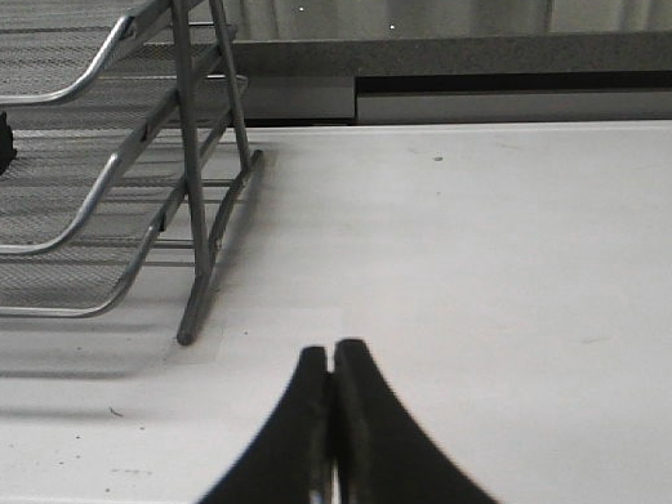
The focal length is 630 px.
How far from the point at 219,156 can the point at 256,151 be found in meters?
0.036

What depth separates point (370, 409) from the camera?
0.291ft

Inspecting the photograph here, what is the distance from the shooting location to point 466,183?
56.1 cm

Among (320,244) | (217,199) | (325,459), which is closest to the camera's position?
(325,459)

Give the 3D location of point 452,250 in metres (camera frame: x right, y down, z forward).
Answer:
(0.086, -0.001, 0.473)

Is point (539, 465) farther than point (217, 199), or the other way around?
point (217, 199)

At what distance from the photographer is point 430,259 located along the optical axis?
0.462 meters

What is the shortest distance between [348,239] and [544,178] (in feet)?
0.653

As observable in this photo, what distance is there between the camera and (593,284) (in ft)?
1.415

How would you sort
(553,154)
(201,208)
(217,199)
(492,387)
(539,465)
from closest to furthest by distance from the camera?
(539,465) < (492,387) < (201,208) < (217,199) < (553,154)

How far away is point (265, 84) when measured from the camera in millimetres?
671

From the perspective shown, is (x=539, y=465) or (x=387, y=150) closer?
(x=539, y=465)

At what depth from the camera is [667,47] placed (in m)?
0.617

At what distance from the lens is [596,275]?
440mm

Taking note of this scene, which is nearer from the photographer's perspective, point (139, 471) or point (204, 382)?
point (139, 471)

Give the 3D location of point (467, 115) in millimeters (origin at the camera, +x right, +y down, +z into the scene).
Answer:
(141, -147, 677)

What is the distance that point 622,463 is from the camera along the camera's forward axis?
311 mm

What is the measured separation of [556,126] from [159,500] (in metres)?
0.532

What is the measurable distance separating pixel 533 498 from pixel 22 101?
30.1 cm

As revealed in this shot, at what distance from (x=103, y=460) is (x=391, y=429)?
10.99 inches

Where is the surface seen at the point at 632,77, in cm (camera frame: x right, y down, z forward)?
(30.3, -17.8, 65.1)

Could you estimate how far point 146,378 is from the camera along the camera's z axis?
368 mm

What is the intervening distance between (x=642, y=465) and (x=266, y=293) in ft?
0.789
